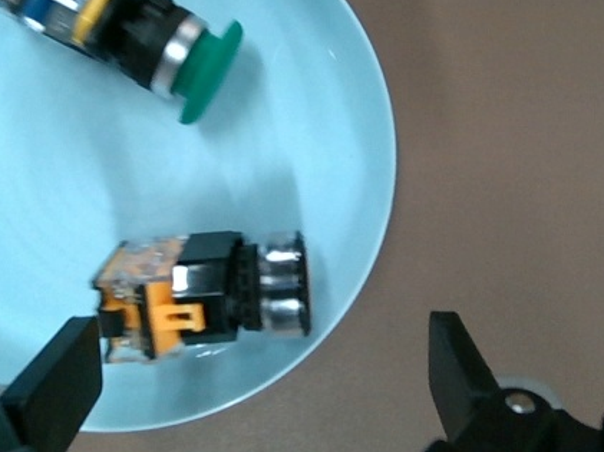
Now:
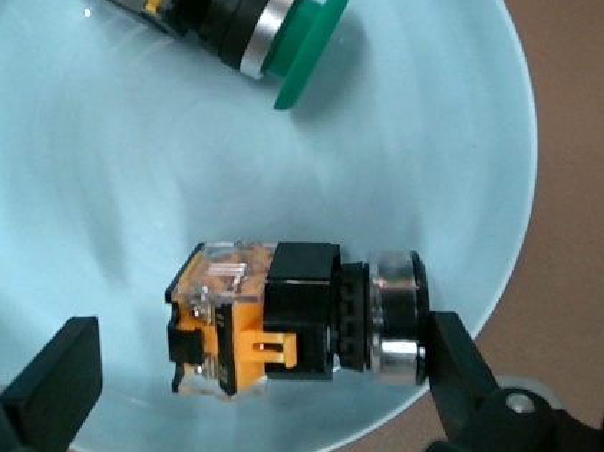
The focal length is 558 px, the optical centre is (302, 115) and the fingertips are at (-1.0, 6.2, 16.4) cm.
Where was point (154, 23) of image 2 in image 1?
[81, 51]
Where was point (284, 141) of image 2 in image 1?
[193, 149]
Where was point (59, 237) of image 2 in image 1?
out of view
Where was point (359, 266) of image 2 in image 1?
[253, 246]
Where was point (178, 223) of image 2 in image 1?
[102, 219]
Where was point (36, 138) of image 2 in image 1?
out of view
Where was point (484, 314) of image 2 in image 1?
[360, 280]
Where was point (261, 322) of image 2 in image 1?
[171, 297]
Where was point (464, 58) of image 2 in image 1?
[342, 83]
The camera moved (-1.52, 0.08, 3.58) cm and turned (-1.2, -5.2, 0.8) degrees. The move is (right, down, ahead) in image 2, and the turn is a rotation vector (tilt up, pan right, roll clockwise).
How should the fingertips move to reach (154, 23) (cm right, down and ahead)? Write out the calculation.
In image 1: (81, 51)
Lens distortion: small
With the camera's turn undone = (81, 51) rotated by (1.2, 5.2, -0.8) degrees = (136, 44)
Shift in y = 44 − 23 = 21 px
Pixels from centre = 44 − 115 = -71 px
Depth = (focal length × move down − pixels from centre × move ahead) / shift = (558 × 0.08 − (-71) × 3.58) / 21 = (44.64 − (-254.18)) / 21 = 298.82 / 21 = 14.2 cm
Right of the camera = (x − centre x) × depth / focal length = (154 − 302) × 14.2 / 558 = -3.8 cm
Down from the camera = (y − centre y) × depth / focal length = (23 − 115) × 14.2 / 558 = -2.3 cm
From the fingertips = (right, down, depth) − fingertips = (-3.8, -2.3, 14.2) − (-1.0, 6.2, 16.4) = (-2.8, -8.5, -2.2) cm
Between the fingers? no
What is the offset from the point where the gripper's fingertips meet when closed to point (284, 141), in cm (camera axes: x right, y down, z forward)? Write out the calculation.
In image 1: (193, 149)
Lens distortion: small
With the camera's turn undone = (193, 149) rotated by (1.2, 5.2, -0.8) degrees = (245, 138)
Shift in x = 245 − 284 = -39 px
Pixels from centre = 245 − 302 = -57 px
Depth = (focal length × move right − pixels from centre × move ahead) / shift = (558 × (-1.52) − (-57) × 3.58) / (-39) = (-848.16 − (-204.06)) / (-39) = -644.1 / (-39) = 16.5 cm
Right of the camera = (x − centre x) × depth / focal length = (284 − 302) × 16.5 / 558 = -0.5 cm
Down from the camera = (y − centre y) × depth / focal length = (141 − 115) × 16.5 / 558 = 0.8 cm
From the fingertips = (right, down, depth) − fingertips = (-0.5, 0.8, 16.5) − (-1.0, 6.2, 16.4) = (0.5, -5.4, 0.1) cm
Between the fingers? no
